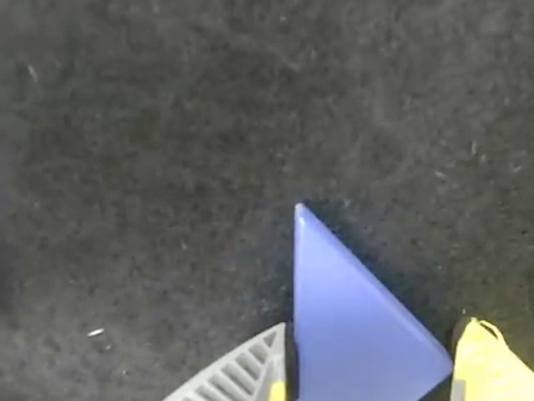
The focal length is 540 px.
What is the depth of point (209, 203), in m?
0.107
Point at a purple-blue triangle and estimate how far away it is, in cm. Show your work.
Pixel: (351, 350)
Endpoints: (294, 349), (446, 351)
Size in the image = sqrt((446 - 294)^2 + (351 - 349)^2) = 152 px
Actual size ≈ 3.1 cm
Distance = focal length * actual size / size in the image = 540 * 3.1 / 152 = 11.0 cm
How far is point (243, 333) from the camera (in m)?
0.116
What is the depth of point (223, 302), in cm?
11.4
